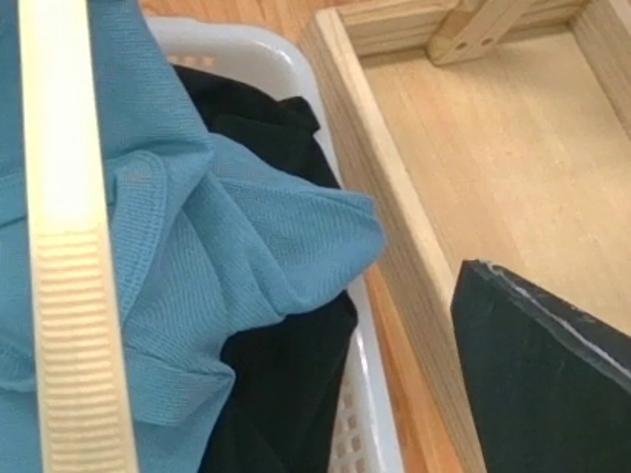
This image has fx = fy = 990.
Camera distance of the spot at pixel (x=374, y=71)?
=> 69.0 cm.
I'd like to know which is nearer the camera: the spot at pixel (x=423, y=368) or the spot at pixel (x=267, y=181).
=> The spot at pixel (x=267, y=181).
The spot at pixel (x=375, y=0) is how far from the camera?
=> 65.3 cm.
